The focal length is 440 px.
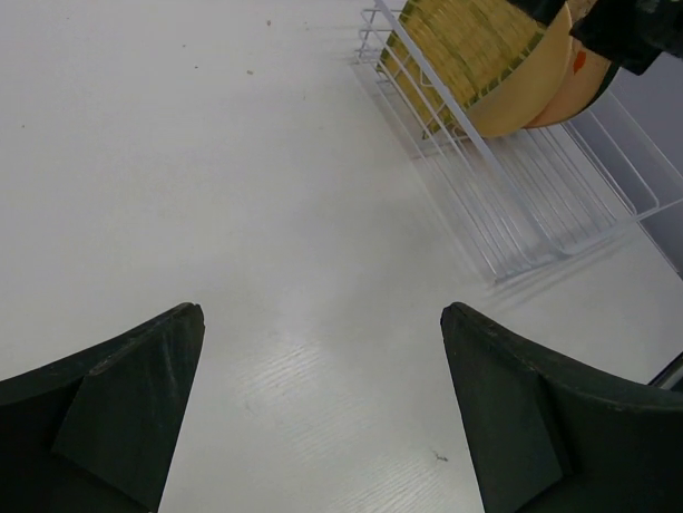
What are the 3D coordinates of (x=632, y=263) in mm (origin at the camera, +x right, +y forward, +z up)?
(423, 630, -11)

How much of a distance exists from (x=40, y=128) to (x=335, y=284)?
0.31 metres

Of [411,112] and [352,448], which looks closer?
[352,448]

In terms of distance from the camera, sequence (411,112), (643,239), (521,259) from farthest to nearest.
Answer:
(643,239), (411,112), (521,259)

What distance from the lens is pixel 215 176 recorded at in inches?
17.48

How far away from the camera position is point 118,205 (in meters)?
0.39

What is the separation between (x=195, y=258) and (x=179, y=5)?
14.04 inches

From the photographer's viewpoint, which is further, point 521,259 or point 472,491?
point 521,259

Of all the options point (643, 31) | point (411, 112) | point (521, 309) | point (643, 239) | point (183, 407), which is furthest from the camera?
point (643, 239)

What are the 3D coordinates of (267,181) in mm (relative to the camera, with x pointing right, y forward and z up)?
(-78, 465, 80)

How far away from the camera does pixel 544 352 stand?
9.6cm

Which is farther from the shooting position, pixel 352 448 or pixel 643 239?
pixel 643 239

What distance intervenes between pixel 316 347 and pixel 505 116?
0.38 meters

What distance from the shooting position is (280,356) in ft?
1.25

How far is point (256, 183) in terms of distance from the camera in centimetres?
45.9

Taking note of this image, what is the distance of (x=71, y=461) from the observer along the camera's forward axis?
7.5 centimetres

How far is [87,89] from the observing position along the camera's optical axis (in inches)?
17.24

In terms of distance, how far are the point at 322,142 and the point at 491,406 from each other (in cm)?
45.5

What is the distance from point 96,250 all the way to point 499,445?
36.7cm

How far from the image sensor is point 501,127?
0.56 meters

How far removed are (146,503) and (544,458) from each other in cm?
9.1

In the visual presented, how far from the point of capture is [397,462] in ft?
1.23

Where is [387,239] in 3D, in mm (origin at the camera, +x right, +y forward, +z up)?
(51, 487, 19)
